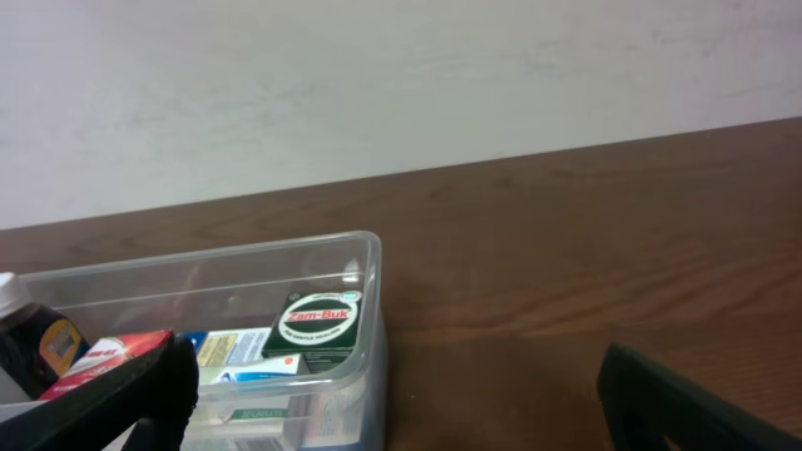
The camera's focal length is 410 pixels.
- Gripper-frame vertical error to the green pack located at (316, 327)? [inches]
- down by 4 inches
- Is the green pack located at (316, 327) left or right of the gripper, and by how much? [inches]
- left by 2 inches
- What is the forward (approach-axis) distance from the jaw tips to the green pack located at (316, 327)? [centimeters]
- 15 centimeters
